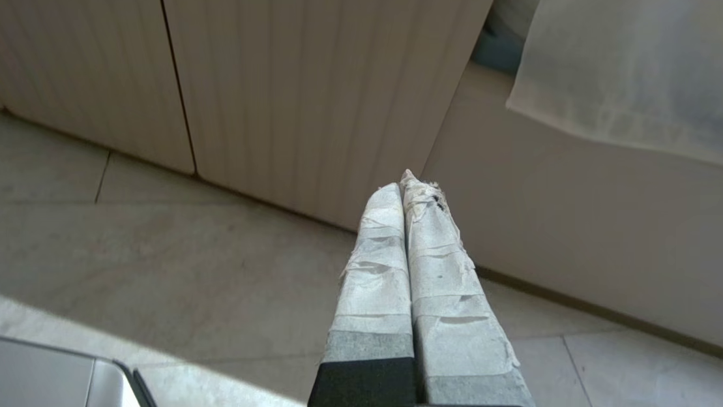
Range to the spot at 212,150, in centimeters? 79.4
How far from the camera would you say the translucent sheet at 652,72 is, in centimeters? 51.7
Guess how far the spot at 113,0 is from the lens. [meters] 0.605
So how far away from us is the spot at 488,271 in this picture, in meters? 0.865
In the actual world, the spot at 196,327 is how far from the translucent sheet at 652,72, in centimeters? 78.4
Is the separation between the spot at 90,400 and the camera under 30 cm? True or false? false
